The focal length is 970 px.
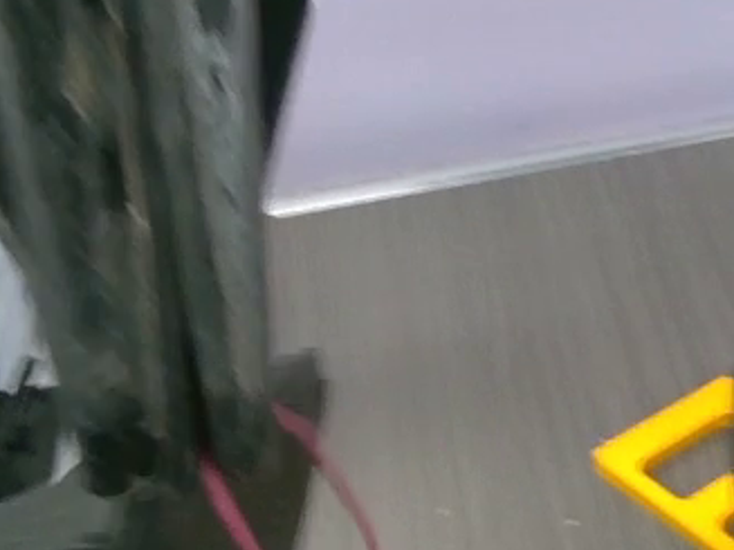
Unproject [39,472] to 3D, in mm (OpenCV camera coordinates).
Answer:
(-184, 114, 599)

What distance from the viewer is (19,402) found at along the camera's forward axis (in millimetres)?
623

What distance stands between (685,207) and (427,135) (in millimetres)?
225

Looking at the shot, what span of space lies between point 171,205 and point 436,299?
1.908ft

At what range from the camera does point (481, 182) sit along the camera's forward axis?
73.0 centimetres

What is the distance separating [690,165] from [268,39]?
0.627 meters

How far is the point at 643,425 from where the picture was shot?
541 mm

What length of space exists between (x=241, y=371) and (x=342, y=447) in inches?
20.33

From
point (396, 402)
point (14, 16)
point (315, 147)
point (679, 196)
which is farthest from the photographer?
point (315, 147)

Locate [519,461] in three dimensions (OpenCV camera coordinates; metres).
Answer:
(0.090, 0.109, 0.562)

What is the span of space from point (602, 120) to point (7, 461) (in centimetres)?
50.2

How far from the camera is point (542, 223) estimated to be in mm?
690

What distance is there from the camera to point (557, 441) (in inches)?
22.19

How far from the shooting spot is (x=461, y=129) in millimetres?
789

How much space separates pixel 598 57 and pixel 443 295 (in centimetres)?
23.9

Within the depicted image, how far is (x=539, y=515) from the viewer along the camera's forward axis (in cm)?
53.5

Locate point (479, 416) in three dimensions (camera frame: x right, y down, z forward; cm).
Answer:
(7.0, 8.6, 58.9)

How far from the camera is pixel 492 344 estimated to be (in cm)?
62.3

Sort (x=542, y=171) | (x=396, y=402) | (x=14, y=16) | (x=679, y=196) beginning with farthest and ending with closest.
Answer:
(x=542, y=171)
(x=679, y=196)
(x=396, y=402)
(x=14, y=16)

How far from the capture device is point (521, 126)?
0.791m

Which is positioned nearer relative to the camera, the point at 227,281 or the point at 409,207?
the point at 227,281

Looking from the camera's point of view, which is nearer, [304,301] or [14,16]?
[14,16]

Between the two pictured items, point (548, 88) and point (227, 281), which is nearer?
point (227, 281)
